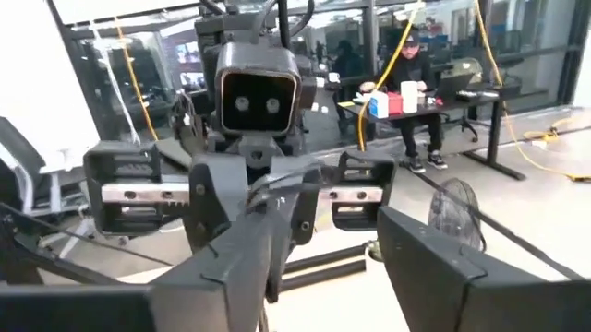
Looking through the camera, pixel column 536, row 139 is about 3443 mm away.
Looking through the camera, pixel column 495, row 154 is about 2994 mm away.
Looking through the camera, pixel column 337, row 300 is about 633 mm away.
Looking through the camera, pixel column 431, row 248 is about 72 mm away.
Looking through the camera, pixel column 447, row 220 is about 1614 mm away.
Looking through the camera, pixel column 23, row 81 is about 2992 mm away.
